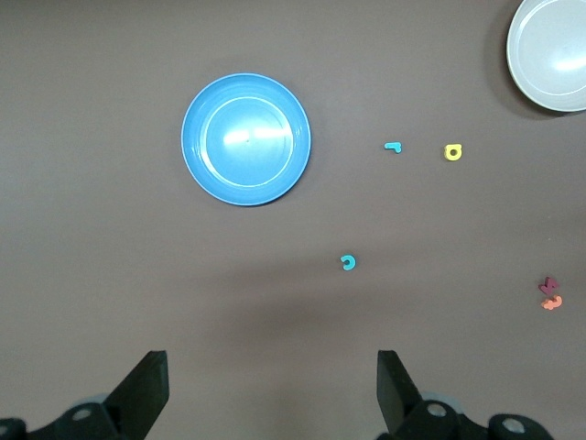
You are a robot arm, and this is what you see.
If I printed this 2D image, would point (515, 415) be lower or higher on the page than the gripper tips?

lower

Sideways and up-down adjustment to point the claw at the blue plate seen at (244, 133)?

7.0 centimeters left, 16.8 centimeters up

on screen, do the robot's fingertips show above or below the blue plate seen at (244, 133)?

below

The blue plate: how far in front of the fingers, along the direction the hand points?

40.3 centimeters

